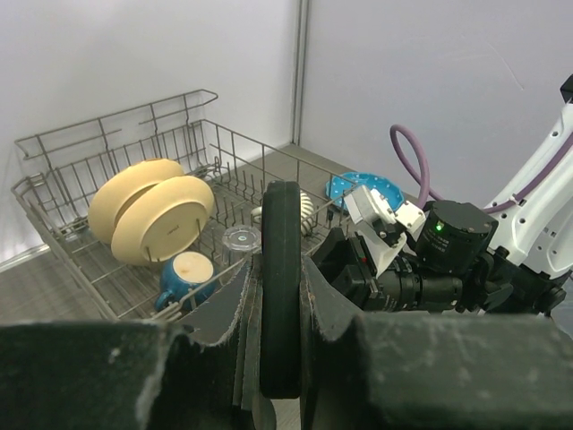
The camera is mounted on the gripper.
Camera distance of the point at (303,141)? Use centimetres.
About 119.3 cm.
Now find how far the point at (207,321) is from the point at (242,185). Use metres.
About 0.873 m.
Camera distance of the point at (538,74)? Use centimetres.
About 67.4 cm.
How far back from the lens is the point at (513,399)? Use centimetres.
About 3.0 cm.
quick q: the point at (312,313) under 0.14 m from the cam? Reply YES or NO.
YES.
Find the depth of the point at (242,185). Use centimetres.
About 93.6 cm.
